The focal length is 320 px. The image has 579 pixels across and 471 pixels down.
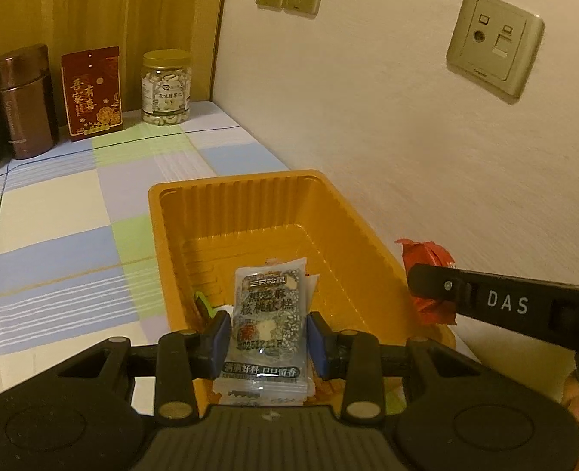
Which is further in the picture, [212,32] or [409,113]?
[212,32]

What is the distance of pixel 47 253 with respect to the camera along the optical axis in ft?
0.998

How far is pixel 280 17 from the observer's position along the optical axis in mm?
444

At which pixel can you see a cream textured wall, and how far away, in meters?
(386, 118), 0.354 meters

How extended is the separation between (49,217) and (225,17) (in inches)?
21.05

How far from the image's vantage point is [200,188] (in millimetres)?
343

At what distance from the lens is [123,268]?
0.318 m

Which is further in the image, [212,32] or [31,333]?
[212,32]

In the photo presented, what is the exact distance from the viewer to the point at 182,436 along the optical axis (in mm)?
50

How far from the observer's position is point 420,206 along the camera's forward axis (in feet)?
1.142

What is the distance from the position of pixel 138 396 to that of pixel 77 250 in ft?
0.646

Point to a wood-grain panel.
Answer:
(106,11)

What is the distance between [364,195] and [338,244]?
0.092 m

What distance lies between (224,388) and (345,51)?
0.403 metres

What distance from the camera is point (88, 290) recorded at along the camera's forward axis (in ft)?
0.937

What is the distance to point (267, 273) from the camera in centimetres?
17.2

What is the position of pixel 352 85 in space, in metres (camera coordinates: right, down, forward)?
(0.084, -0.194, 0.379)

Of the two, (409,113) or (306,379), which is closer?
(306,379)

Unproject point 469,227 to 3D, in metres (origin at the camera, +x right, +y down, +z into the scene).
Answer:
(0.190, -0.009, 0.303)
